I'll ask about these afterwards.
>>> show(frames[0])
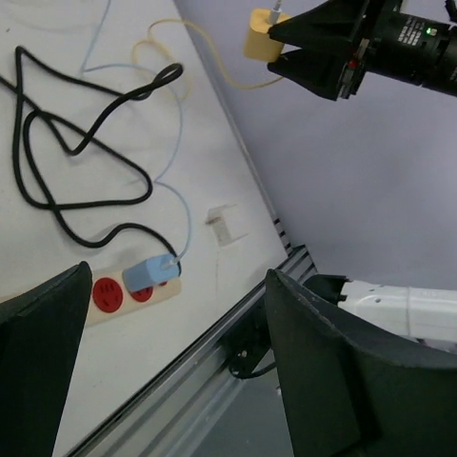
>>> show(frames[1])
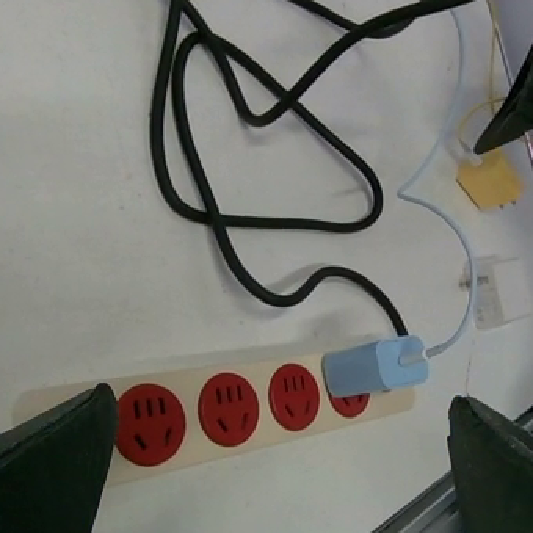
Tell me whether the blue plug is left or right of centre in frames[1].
Right.
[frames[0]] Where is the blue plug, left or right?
Left.
